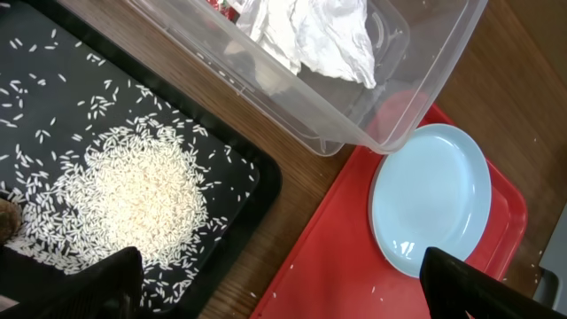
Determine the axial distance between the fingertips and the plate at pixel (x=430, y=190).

23.5 centimeters forward.

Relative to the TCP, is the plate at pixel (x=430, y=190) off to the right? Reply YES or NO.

YES

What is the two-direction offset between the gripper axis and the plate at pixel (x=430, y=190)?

18.3 centimeters right, 12.0 centimeters down.

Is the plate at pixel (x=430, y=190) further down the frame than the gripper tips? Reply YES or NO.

NO.

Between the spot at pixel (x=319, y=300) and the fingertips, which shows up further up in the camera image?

The fingertips.

